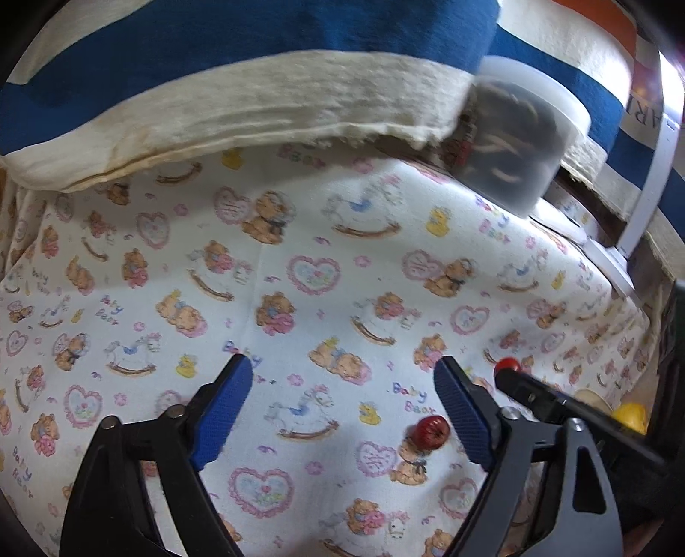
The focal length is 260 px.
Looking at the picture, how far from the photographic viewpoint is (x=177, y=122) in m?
0.086

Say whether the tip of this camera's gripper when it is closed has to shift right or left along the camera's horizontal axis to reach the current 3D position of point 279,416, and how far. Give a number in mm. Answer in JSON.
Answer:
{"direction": "left", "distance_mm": 39}

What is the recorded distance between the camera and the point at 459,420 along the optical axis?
0.077 metres

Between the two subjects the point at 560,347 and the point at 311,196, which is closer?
the point at 311,196

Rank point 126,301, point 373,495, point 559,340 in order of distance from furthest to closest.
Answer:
point 559,340, point 126,301, point 373,495

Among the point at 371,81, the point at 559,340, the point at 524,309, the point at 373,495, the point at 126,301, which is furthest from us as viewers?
the point at 559,340

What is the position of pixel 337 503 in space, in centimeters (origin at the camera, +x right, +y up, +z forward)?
(-0.2, -12.5, 11.3)

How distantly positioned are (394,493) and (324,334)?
0.422 ft

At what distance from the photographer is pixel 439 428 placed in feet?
0.499

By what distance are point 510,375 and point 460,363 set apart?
0.243 feet

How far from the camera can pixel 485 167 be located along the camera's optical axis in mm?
153

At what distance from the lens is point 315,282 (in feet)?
0.606

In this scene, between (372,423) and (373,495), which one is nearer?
(373,495)

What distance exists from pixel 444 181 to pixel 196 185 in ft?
0.522

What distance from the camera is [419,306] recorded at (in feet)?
0.636

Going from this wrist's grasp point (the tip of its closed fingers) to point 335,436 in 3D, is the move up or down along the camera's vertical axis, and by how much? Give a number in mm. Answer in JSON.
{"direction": "down", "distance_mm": 62}

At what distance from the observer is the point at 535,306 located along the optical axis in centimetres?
18.8

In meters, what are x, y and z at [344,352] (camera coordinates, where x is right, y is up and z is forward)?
(0.003, -0.052, 0.201)

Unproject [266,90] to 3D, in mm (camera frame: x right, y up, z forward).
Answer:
(-32, 84, 87)

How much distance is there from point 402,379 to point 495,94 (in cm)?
23.0

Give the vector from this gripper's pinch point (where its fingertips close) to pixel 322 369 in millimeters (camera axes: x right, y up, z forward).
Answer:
(-14, -27, 58)

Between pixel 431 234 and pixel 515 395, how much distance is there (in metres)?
0.120

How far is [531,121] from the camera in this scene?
4.53 inches

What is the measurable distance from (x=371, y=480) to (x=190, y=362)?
144mm

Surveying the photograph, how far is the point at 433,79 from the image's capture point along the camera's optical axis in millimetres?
95

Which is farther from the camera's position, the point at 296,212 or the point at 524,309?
the point at 524,309

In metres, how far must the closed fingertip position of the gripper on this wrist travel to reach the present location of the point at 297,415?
0.062
